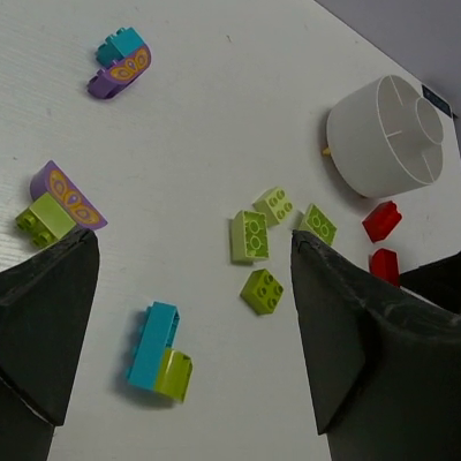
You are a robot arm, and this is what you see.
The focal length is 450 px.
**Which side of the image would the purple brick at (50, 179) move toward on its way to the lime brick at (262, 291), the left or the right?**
Right

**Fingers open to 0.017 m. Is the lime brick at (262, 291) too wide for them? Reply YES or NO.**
YES

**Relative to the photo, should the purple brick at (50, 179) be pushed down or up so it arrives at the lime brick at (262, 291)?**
Down

